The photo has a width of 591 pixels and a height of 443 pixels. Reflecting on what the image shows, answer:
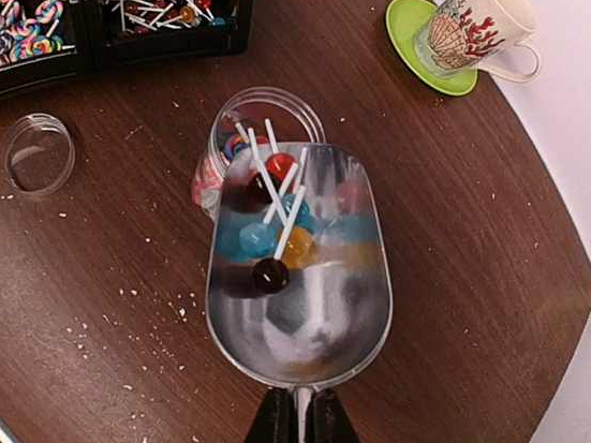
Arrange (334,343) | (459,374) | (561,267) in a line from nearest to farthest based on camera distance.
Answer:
(334,343) → (459,374) → (561,267)

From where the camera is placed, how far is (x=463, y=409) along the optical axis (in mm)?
348

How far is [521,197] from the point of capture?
43.9 cm

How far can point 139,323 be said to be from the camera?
0.830 ft

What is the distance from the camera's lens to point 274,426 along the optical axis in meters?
0.073

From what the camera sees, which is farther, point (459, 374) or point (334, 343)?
point (459, 374)

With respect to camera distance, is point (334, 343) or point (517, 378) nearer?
point (334, 343)

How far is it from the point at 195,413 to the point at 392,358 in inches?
7.33

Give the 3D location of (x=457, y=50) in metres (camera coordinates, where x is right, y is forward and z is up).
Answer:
(0.182, 0.350, 0.190)

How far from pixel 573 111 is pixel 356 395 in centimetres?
48.6

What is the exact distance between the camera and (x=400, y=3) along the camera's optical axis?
39.7 centimetres

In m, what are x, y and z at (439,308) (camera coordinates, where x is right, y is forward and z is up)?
(0.150, 0.355, -0.092)

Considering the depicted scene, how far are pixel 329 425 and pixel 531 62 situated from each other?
55.5cm

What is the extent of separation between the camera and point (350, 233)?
5.54 inches

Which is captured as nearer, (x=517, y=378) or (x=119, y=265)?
(x=119, y=265)

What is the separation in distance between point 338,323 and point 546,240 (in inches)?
19.09

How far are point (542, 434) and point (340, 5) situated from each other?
668 millimetres

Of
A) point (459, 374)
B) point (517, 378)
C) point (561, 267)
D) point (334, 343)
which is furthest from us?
point (561, 267)

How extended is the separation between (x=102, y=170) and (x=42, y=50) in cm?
11.3

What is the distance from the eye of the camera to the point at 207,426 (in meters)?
0.256

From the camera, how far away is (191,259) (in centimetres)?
27.6

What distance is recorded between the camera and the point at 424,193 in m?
0.370

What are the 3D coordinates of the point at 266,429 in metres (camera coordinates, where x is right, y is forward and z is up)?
(-0.006, 0.071, -0.046)
